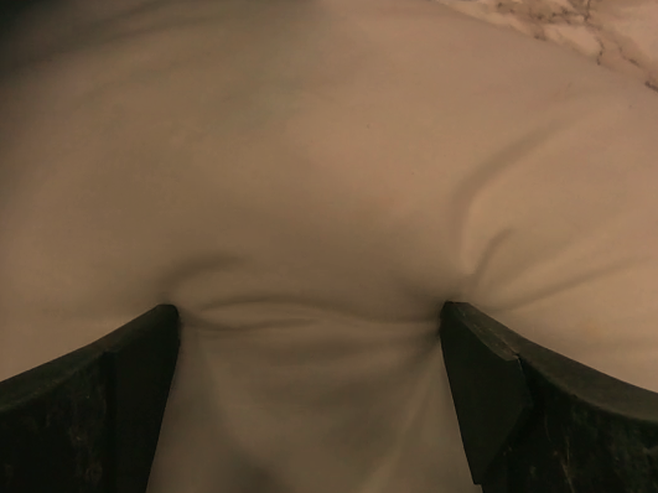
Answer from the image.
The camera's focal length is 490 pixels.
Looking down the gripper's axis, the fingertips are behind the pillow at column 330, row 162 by 31 mm.
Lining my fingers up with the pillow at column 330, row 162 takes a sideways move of 7 mm right.
